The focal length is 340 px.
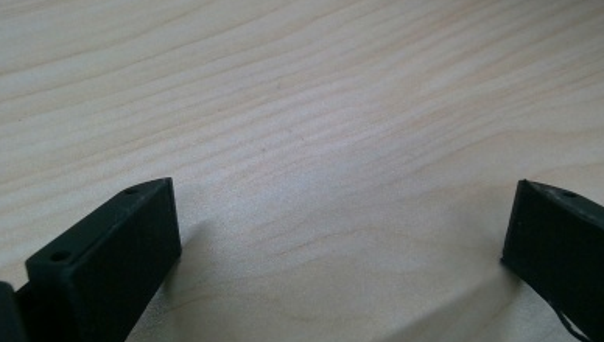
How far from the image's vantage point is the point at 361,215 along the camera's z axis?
0.334 feet

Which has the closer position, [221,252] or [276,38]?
[221,252]

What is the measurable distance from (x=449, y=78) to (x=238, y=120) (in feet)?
0.258

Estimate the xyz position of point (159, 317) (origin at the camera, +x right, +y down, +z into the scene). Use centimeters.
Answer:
(-3.8, 4.0, 9.1)

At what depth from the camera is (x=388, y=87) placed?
123 mm

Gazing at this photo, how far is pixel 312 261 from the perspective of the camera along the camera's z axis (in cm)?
9.6

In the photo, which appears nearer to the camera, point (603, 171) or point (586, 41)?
point (603, 171)

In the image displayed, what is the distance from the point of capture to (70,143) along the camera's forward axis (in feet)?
0.383

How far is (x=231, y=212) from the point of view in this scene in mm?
104

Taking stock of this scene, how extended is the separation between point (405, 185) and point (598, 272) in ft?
0.170

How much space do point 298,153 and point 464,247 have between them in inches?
2.30

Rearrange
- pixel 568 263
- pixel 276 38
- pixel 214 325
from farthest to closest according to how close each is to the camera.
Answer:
pixel 276 38
pixel 214 325
pixel 568 263

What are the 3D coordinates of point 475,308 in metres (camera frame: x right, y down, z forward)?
(0.047, 0.037, 0.089)

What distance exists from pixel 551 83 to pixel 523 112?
20mm

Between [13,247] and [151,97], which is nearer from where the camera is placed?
[13,247]

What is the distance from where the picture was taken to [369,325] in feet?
0.289

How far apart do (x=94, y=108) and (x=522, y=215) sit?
13.9cm

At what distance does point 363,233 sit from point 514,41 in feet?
0.336

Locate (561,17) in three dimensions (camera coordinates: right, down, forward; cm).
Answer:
(10.8, -6.4, 13.7)

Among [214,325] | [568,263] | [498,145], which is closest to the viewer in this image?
[568,263]

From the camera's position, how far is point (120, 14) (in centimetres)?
14.5

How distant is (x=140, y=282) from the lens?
2.80 inches

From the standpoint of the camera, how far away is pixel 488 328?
0.283 feet
